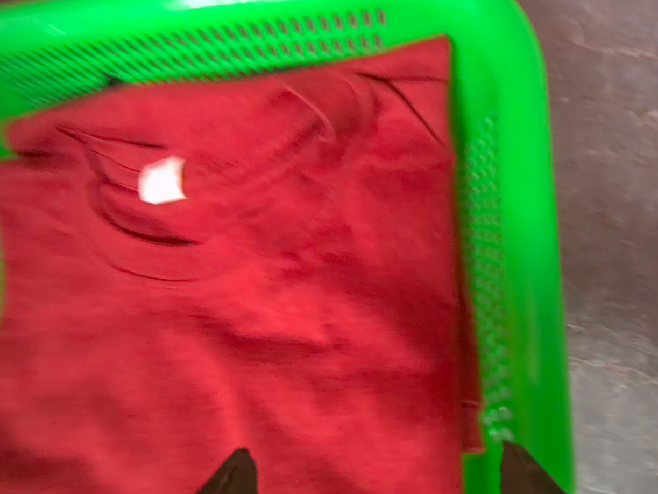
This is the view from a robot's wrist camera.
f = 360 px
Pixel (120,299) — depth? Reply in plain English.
Estimated at 0.230 m.
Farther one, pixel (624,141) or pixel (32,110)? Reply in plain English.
Pixel (32,110).
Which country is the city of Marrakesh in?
Marrakesh is in Morocco.
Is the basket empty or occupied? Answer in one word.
Occupied
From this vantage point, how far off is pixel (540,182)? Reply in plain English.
Maybe 0.140 m.
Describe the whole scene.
A red shirt with a small white tag at its neckline lies in a bright green plastic basket with perforated sides. The basket sits on a worn grey-brown surface. Two dark gripper tips show at the bottom edge of the photo.
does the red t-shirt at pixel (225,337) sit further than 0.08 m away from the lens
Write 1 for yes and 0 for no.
1
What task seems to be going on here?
Handling laundry, probably picking up or placing clothing
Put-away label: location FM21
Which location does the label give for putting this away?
FM21
